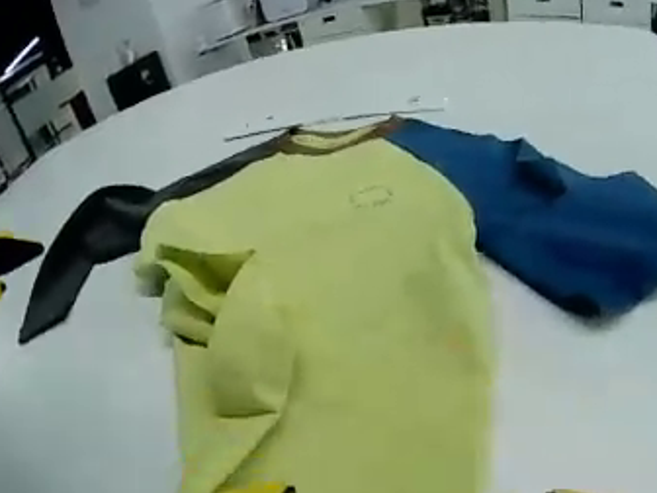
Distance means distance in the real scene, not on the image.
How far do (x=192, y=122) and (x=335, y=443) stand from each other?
26.69 inches

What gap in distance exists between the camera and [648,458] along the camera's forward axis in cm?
11.0

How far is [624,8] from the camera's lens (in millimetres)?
1475

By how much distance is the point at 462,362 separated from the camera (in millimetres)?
175

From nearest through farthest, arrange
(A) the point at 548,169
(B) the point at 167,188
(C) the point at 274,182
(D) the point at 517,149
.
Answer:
(A) the point at 548,169 < (D) the point at 517,149 < (C) the point at 274,182 < (B) the point at 167,188

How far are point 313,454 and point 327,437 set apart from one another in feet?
0.034

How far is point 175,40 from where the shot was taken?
8.091 ft

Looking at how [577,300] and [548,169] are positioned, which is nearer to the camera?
[577,300]

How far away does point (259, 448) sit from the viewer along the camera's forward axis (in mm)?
175

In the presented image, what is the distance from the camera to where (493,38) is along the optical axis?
67.8cm

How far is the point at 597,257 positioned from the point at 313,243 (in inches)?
7.14

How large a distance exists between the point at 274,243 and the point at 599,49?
64.2 centimetres

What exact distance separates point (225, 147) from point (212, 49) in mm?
2621

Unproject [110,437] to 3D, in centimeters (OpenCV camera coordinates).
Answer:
(-14.0, 10.8, 20.9)

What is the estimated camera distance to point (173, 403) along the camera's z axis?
0.214 meters

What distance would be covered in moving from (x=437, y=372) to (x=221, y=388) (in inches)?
4.11

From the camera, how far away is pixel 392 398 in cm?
17.5

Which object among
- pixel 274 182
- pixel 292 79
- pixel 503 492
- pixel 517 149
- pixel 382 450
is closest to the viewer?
pixel 503 492

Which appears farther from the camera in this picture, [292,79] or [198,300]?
[292,79]

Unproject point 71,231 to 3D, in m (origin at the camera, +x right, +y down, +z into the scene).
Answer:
(-0.307, -0.028, 0.420)

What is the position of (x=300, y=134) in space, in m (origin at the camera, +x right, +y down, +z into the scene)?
(-0.035, -0.127, 0.454)

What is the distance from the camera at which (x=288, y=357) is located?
0.204 m

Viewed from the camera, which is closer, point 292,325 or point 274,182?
point 292,325
